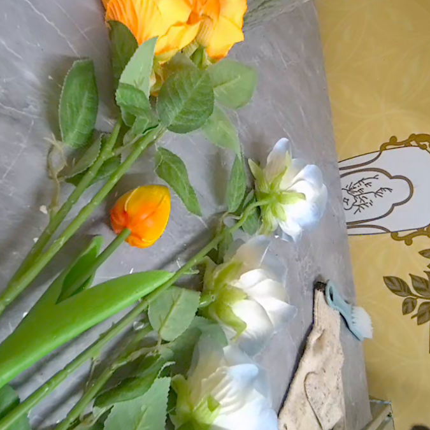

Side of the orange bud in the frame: left.
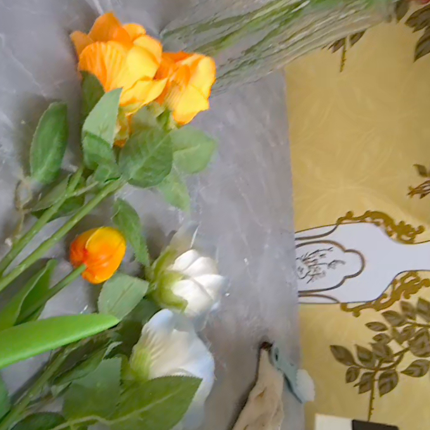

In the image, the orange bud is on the left.
